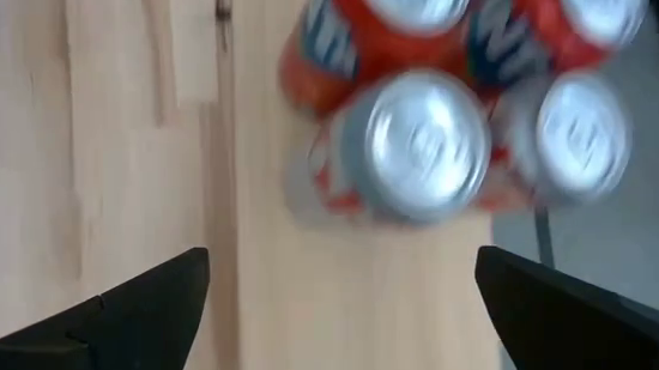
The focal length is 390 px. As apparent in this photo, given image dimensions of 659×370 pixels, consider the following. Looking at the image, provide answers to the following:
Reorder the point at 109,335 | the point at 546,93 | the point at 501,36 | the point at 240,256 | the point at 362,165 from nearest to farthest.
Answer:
the point at 109,335 → the point at 362,165 → the point at 546,93 → the point at 501,36 → the point at 240,256

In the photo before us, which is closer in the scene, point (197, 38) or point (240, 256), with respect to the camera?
point (240, 256)

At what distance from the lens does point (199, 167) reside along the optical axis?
1.245 feet

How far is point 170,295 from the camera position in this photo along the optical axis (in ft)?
0.266

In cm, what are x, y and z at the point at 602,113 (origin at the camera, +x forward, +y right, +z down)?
(18.9, 12.8, -3.4)

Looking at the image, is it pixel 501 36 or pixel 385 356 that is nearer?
pixel 501 36

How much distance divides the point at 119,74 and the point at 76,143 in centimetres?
7.6

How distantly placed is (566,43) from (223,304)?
1.108ft

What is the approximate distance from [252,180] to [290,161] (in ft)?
0.095

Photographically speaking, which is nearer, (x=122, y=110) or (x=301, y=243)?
(x=301, y=243)

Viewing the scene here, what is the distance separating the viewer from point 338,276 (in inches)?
10.44

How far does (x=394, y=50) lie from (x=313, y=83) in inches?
2.53

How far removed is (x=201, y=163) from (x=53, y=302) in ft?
0.586

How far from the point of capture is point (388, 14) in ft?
0.511

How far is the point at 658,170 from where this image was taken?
169.1 centimetres

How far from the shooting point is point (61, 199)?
336mm

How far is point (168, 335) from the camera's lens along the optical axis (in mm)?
80

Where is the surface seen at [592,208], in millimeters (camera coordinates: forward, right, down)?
(1561, 1029, 95)

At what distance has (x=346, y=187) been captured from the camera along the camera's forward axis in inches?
6.54

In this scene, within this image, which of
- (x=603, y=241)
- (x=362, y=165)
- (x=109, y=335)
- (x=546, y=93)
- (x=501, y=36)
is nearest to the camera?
(x=109, y=335)

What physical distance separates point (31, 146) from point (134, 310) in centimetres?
35.6

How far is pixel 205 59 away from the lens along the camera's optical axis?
393 mm

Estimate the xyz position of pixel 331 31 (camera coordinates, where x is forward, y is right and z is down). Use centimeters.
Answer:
(17.4, 0.1, -6.8)
